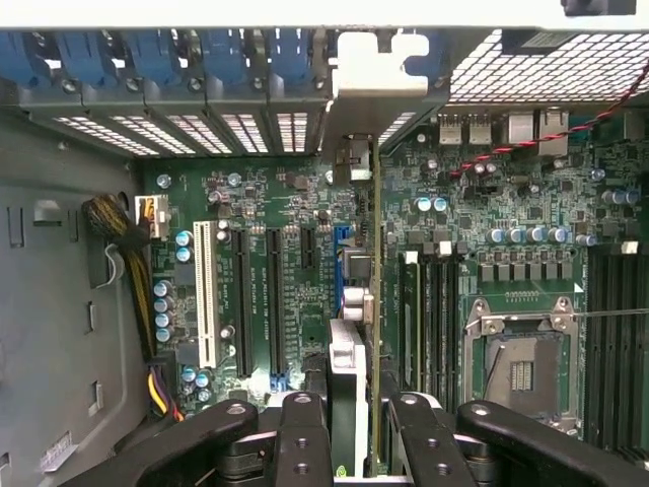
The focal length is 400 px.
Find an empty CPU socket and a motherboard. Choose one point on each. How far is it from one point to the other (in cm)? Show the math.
Empty CPU socket: pixel (522, 371), depth ≈ 25.7 cm
Motherboard: pixel (254, 203), depth ≈ 24.1 cm
Offset across the image ≈ 20.2 cm
Depth offset = 25.7 − 24.1 = 1.6 cm
Distance = √(offset across the image² + depth offset²) = √(20.2² + 1.6²) = 20.3 cm
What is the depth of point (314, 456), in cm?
7.9
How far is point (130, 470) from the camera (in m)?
0.076
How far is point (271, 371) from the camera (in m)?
0.245
